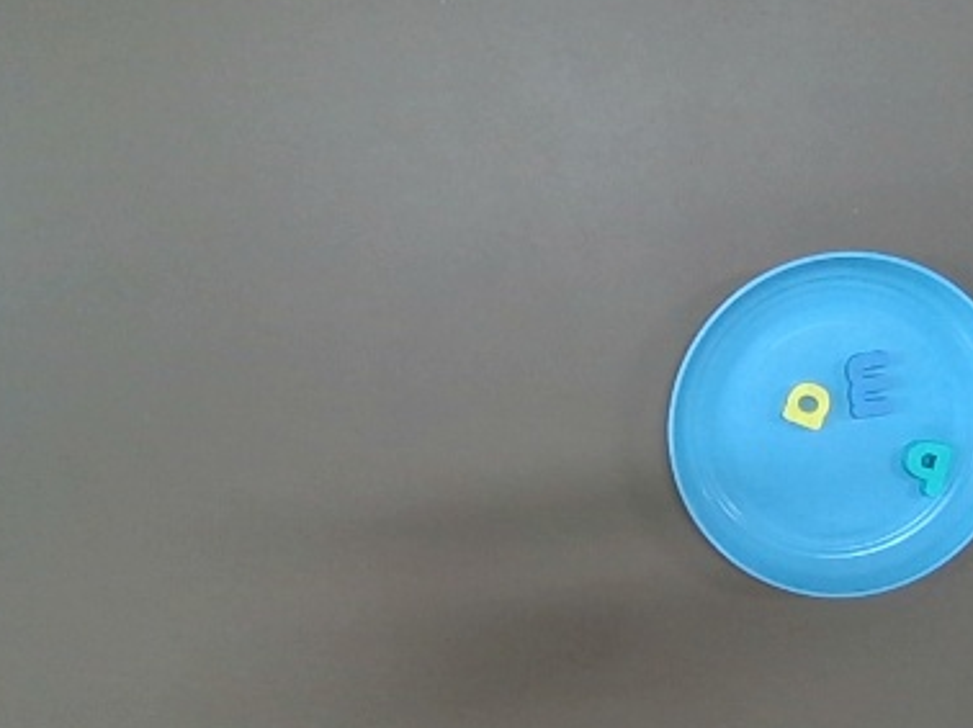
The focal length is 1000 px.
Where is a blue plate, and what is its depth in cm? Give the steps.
Position in the image: (848, 400)
Endpoints: (845, 253), (845, 595)
Size in pixels = 595 - 253 = 342 px
Real size ≈ 19.6 cm
Depth = focal length × real size / size in pixels = 1000 × 19.6 / 342 = 57.3 cm
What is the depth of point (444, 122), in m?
0.56
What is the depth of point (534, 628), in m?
0.60
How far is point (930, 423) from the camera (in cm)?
57.3
